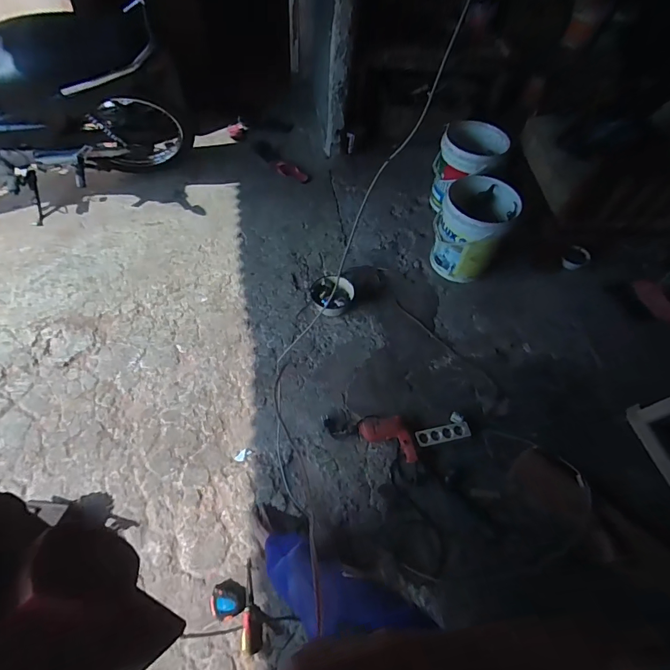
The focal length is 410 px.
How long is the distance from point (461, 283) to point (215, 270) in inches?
43.39

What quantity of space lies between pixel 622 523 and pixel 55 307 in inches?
85.93

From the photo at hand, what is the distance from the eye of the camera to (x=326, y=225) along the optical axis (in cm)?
200.0

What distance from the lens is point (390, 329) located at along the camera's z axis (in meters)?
1.686

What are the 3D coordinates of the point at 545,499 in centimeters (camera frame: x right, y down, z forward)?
(69.5, 54.3, 134.5)

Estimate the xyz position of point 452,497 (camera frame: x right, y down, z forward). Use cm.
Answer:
(38.4, 52.8, 132.7)

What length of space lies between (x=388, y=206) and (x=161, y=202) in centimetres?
114.9

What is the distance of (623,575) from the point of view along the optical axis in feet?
3.946

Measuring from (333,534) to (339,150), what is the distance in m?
1.959

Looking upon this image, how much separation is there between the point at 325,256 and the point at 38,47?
1360 millimetres

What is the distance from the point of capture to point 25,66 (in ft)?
5.023

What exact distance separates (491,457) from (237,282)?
4.080 ft

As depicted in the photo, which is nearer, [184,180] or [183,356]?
[183,356]

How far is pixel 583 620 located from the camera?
1.209 meters

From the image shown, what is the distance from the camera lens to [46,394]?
1.473 metres

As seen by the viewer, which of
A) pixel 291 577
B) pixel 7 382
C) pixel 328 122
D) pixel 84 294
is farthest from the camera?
pixel 328 122

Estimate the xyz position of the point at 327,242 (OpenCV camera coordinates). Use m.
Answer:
(-0.037, -0.440, 1.944)

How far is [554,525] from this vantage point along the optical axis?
1.315 meters

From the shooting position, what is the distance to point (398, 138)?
2.330 metres

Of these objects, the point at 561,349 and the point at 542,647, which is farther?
the point at 561,349

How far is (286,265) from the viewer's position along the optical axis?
185.9cm

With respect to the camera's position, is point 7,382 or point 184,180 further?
point 184,180

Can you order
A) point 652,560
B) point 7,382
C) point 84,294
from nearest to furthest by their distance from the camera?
point 652,560 → point 7,382 → point 84,294
